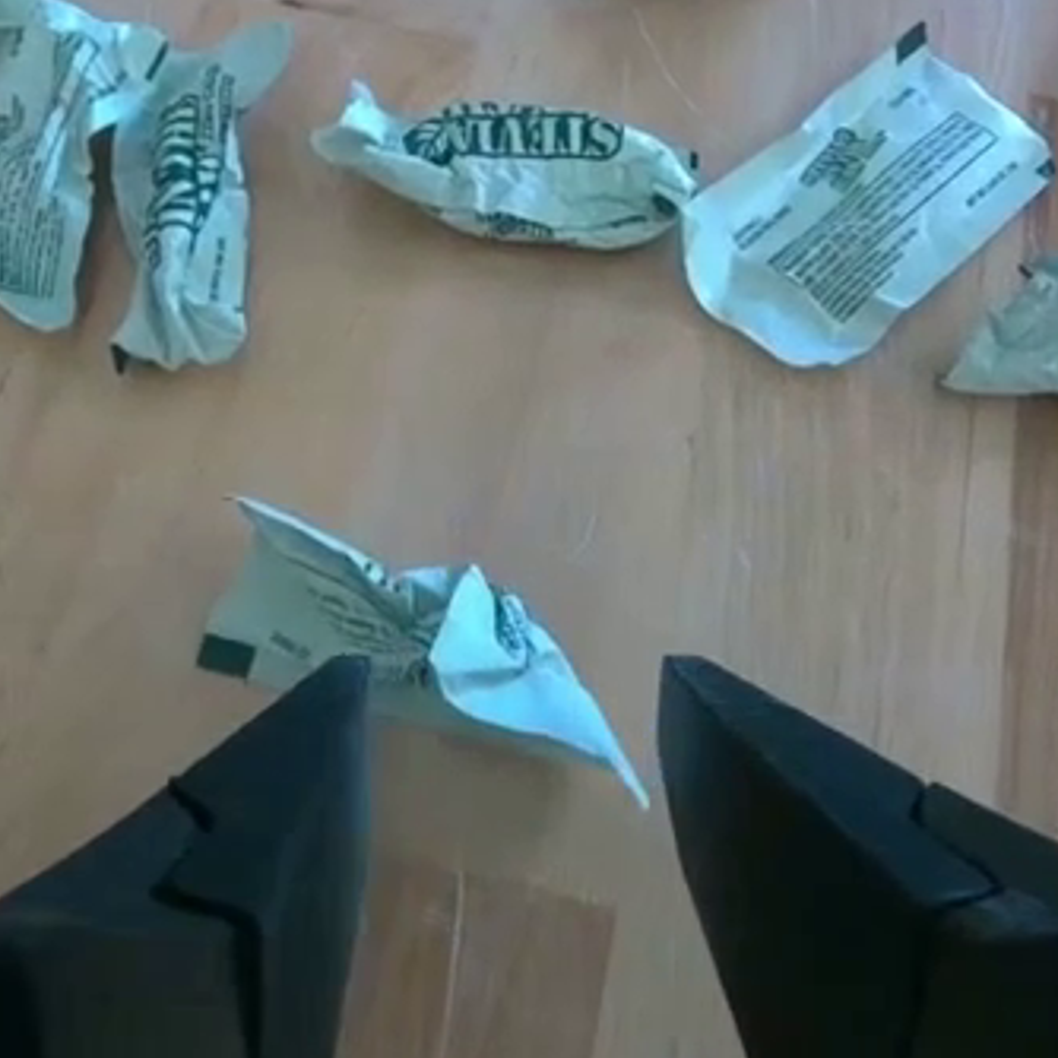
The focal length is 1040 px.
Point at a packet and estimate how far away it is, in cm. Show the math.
Location: (850, 213)
Endpoints: (792, 134), (930, 287)
Size in pixels = √((930 - 792)² + (287 - 134)²) = 206 px
Actual size ≈ 3.0 cm
Depth = focal length · actual size / size in pixels = 1040 · 3.0 / 206 = 15.1 cm
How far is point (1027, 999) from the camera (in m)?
0.055
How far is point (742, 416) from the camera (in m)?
0.142
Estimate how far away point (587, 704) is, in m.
0.124
